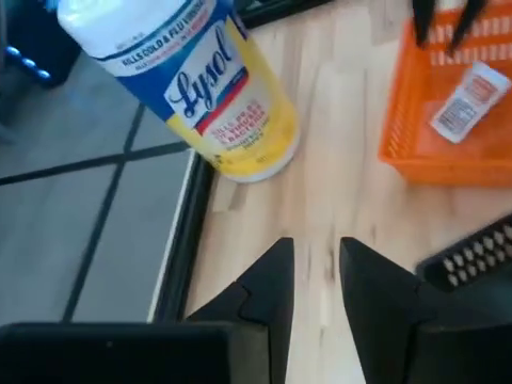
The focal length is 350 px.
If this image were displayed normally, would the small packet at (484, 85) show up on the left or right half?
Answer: Right
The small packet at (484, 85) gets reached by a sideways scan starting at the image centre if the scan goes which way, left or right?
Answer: Right
